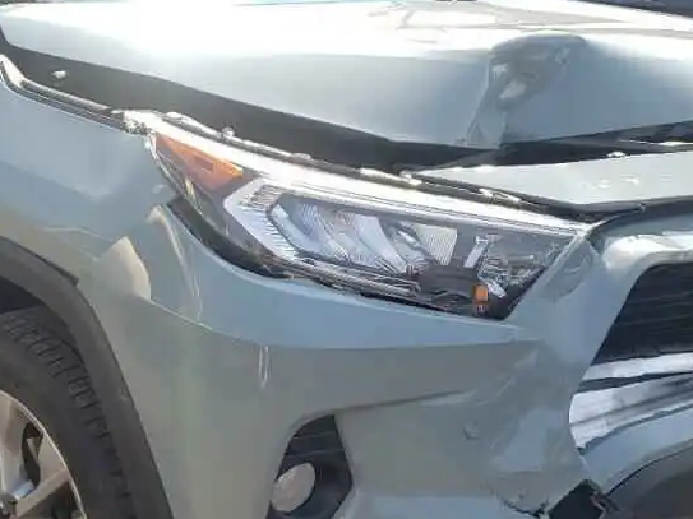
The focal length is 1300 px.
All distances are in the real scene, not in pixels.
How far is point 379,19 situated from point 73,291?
0.89m

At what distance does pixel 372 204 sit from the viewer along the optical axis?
187 cm

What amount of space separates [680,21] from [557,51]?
673 millimetres

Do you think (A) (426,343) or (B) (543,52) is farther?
(B) (543,52)

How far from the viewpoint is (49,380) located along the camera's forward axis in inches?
82.2

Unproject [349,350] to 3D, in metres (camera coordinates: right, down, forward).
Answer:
(0.00, 0.13, 1.80)

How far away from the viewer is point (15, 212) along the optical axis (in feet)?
7.03

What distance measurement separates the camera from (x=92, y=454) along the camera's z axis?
6.66ft

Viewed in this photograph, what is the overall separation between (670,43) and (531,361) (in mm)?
887

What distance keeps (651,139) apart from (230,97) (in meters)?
0.70

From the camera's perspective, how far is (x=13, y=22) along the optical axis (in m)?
2.40

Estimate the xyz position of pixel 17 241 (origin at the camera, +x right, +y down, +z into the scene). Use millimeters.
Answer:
(-551, -30, 2136)

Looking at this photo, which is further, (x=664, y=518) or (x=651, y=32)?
(x=651, y=32)

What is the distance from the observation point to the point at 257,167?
6.25 ft

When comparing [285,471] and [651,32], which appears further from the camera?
[651,32]

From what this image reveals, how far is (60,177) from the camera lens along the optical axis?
209cm

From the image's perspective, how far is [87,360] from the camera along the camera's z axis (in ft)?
6.62

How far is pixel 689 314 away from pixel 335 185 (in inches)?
24.2

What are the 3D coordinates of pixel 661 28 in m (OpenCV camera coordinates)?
(0.61, -0.45, 2.59)

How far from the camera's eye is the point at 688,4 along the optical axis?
203 inches

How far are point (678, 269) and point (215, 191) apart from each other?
715 millimetres
